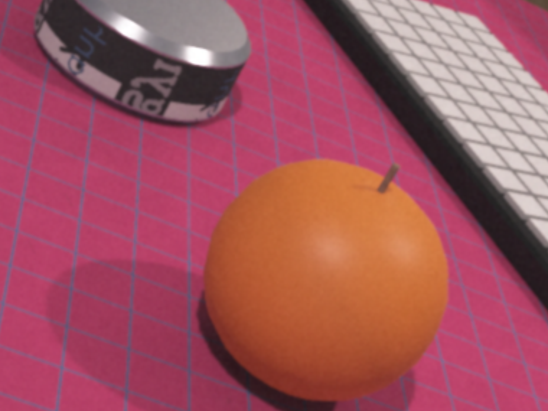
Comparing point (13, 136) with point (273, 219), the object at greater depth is point (13, 136).
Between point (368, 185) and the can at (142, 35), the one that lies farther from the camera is the can at (142, 35).
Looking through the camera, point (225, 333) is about 44 centimeters away.
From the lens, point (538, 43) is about 91 centimeters away.
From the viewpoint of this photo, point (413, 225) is 44 centimeters away.
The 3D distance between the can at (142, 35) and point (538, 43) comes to 43 centimeters.
